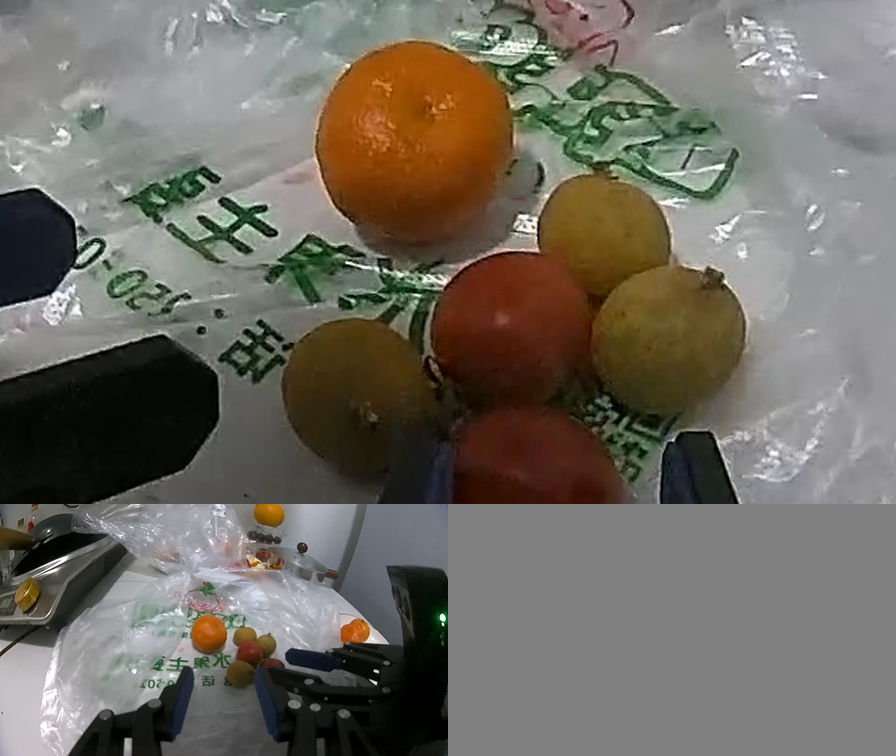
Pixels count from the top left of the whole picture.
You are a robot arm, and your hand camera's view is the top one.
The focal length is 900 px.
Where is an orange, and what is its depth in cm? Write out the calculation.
Location: (414, 141)
Opposite edges: (350, 221), (476, 64)
Size in pixels = √((476 − 350)² + (221 − 64)²) = 201 px
Actual size ≈ 4.0 cm
Depth = focal length × actual size / size in pixels = 900 × 4.0 / 201 = 17.9 cm
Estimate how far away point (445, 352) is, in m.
0.15
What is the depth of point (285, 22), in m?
0.24
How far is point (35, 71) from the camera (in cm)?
21.9
